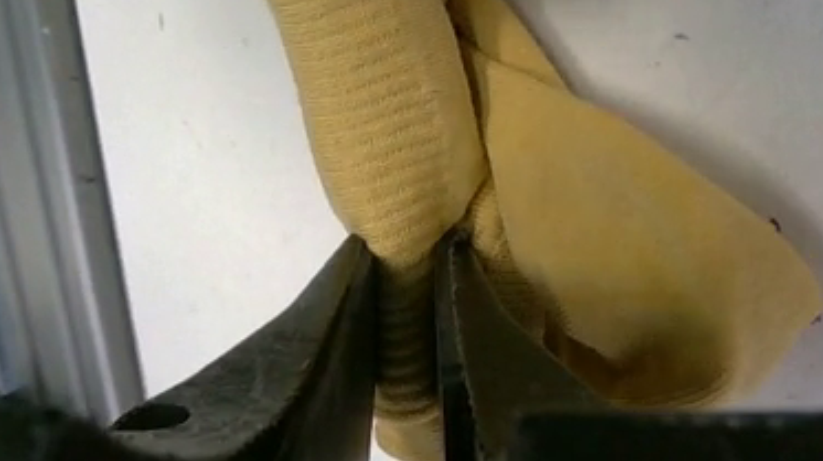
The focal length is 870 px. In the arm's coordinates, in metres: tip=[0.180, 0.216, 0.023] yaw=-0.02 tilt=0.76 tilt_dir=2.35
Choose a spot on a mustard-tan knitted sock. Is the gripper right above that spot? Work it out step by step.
Mustard-tan knitted sock: pixel (444, 120)
Going straight down, the gripper lands at: (459, 221)
Offset right in the picture ≈ 0.011 m
Offset up in the picture ≈ 0.028 m
Picture right, in the arm's axes = (cos(yaw), sin(yaw)) = (cos(-0.02), sin(-0.02)) = (1.000, -0.020)
Picture up, in the arm's axes = (-sin(yaw), cos(yaw)) = (0.020, 1.000)
Move = offset right × picture right + offset up × picture up = 0.011 × (1.000, -0.020) + 0.028 × (0.020, 1.000) = (0.012, 0.028) m
Target = tip + move = (0.180, 0.216) + (0.012, 0.028) = (0.192, 0.244) m
Length of the move = √(0.012² + 0.028²) = 0.030 m
Lined up (within 0.02 m)? 0.030 ≥ 0.02, so no
